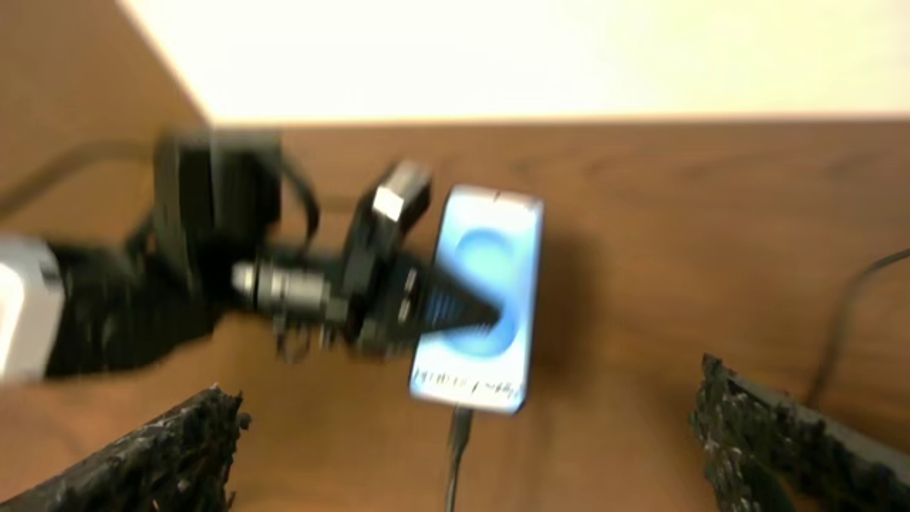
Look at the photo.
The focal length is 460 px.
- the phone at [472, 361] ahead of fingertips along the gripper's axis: 171 millimeters
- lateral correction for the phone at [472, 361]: right
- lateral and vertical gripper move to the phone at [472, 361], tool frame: right: 13 millimeters and down: 116 millimeters
